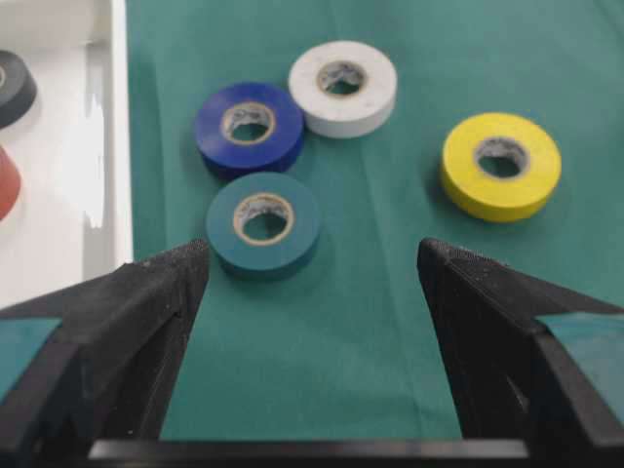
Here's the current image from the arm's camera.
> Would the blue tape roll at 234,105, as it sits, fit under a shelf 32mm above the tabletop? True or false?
True.
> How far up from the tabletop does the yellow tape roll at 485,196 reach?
It stands 19mm high.
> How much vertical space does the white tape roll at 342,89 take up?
I'd say 18mm.
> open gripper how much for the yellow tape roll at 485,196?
Somewhere near 75mm.
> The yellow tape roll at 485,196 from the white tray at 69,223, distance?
That's roughly 267mm.
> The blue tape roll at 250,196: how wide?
Just about 69mm.
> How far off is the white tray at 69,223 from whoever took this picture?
Close to 406mm.
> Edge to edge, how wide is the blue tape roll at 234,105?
The blue tape roll at 234,105: about 73mm.
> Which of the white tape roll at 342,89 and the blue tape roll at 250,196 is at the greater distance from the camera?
I think the white tape roll.
